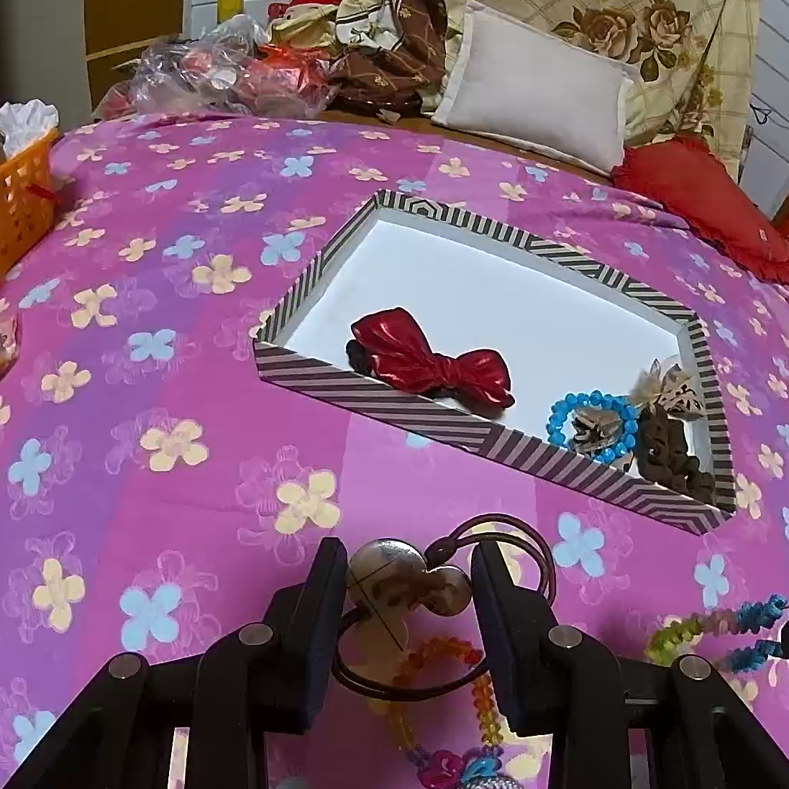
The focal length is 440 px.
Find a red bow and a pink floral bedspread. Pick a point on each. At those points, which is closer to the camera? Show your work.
Red bow: pixel (435, 360), depth ≈ 26.5 cm
Pink floral bedspread: pixel (126, 425), depth ≈ 24.0 cm
Depths: 24.0 < 26.5
Closer to the camera: pink floral bedspread
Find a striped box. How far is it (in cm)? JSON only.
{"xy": [712, 403], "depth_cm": 29.9}
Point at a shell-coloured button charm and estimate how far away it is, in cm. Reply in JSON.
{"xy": [410, 580], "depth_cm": 11.7}
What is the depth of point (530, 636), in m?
0.079
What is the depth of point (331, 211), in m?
0.395
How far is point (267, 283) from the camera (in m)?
0.324
